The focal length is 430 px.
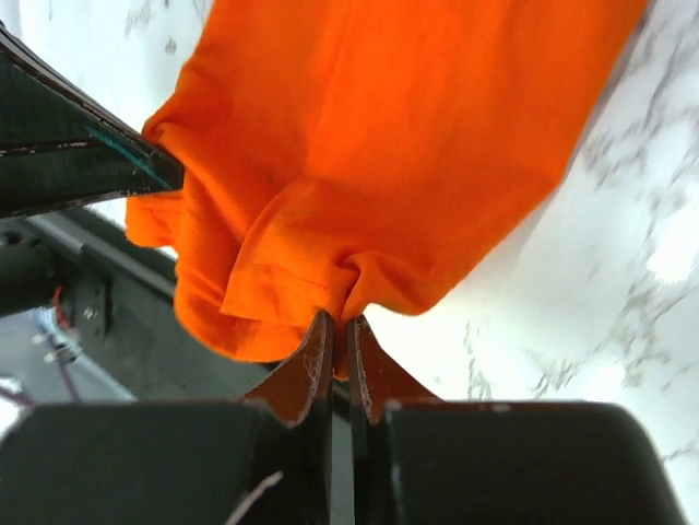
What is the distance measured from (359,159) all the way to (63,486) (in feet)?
0.580

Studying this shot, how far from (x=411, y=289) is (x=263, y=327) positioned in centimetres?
6.2

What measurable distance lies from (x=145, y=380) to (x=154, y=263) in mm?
108

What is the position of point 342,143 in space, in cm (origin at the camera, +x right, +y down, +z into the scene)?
(-0.2, -5.5, 19.8)

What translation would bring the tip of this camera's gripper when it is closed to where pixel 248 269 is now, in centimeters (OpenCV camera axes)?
(-3.8, -1.8, 2.5)

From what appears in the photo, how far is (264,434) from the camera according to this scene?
3.7 cm

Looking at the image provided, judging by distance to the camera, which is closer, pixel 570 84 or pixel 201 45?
pixel 570 84

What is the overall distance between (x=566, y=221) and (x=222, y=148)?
0.522 feet

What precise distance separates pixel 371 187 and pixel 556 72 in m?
0.083

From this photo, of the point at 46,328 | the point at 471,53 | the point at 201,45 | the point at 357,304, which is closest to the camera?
the point at 357,304

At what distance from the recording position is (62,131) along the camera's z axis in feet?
0.532

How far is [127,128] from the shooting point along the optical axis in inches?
6.89

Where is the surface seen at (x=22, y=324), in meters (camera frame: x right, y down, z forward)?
(-0.375, 0.070, 0.487)

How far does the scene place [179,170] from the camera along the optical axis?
19.4 centimetres

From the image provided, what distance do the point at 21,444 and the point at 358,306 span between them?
0.114 m

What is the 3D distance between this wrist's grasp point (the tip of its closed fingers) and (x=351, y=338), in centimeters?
3.1

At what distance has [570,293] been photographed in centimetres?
17.2

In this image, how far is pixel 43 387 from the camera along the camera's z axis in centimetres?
49.4

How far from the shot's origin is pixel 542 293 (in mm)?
178

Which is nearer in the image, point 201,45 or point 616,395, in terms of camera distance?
point 616,395

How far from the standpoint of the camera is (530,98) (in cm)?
15.9

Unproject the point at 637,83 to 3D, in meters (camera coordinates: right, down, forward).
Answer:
(0.100, -0.062, 0.145)

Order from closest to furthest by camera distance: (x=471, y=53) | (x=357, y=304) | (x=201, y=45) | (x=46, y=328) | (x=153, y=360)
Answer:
(x=357, y=304) < (x=471, y=53) < (x=201, y=45) < (x=153, y=360) < (x=46, y=328)

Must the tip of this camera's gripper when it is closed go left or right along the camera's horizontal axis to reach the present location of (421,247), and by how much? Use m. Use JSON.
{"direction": "right", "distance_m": 0.033}

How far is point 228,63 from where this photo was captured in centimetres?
22.0

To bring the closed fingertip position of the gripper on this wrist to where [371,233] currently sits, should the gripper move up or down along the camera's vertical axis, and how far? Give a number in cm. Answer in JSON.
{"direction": "up", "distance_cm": 3.4}

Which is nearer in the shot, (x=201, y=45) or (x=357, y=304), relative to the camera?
(x=357, y=304)
